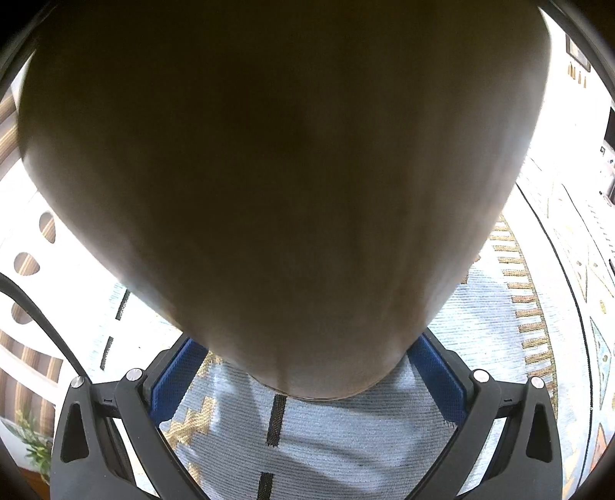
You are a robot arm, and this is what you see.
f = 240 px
How distant is the patterned blue placemat at (327, 430) from the surface at (294, 443)? I need it in millimeters. Reply in plain English.
=> Roughly 17 mm in a straight line.
How much distance separates the camera from the patterned blue placemat at (327, 430)? I need it in millimeters. Reply in plain English.
=> Roughly 89 mm from the viewpoint.
How distant is the surface at (228, 406) from the surface at (403, 445)? I need it in millimeters. Reply in plain English.
=> roughly 88 mm
How far off is the surface at (371, 440) from whoever took this picture? I need it in millimeters. Reply in plain English.
=> The camera is 83 mm from the surface at (371, 440).
How far back from the lens is the surface at (294, 443)? I need it in millimeters. Reply in plain English.
=> The depth is 87 mm.
